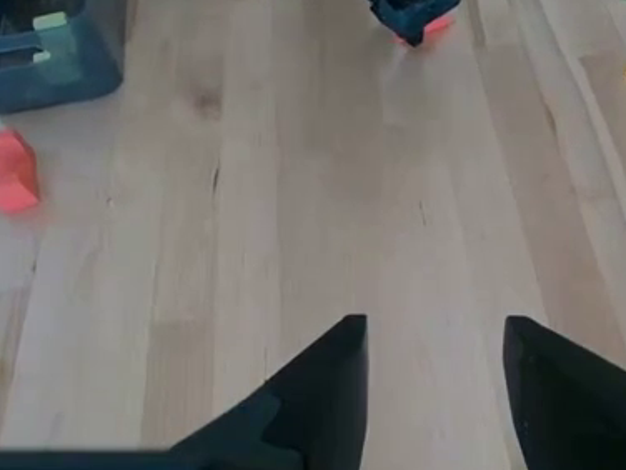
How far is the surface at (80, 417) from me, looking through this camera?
The camera is 37.5 cm from the surface at (80, 417).

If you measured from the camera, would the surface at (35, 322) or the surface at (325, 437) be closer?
The surface at (325, 437).

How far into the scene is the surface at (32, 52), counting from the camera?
Its depth is about 47.2 cm.

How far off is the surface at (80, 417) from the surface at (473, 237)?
Around 30.1 cm, point to point.

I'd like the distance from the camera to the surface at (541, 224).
The depth is 40.0 cm.

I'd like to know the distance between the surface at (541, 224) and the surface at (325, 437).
37.4 cm

